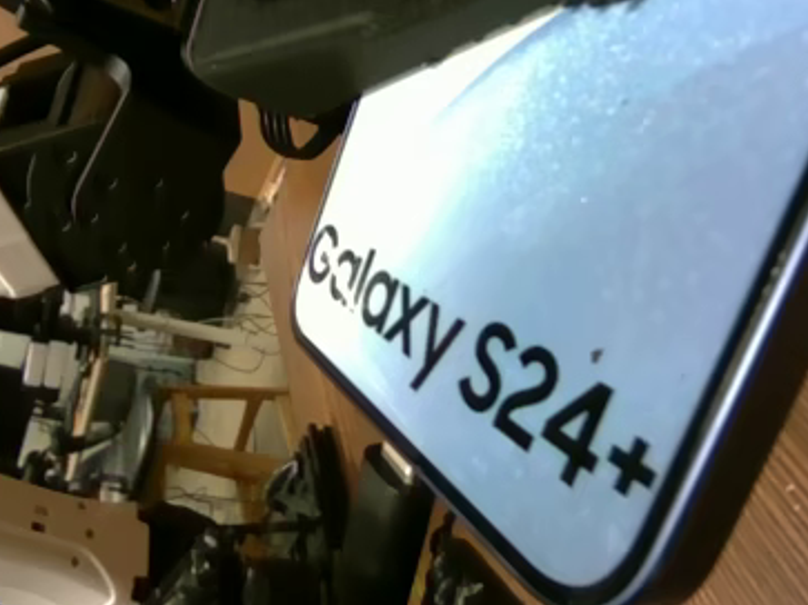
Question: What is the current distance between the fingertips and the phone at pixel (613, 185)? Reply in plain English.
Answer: Straight-line range from the fingertips to the phone at pixel (613, 185): 2.5 inches.

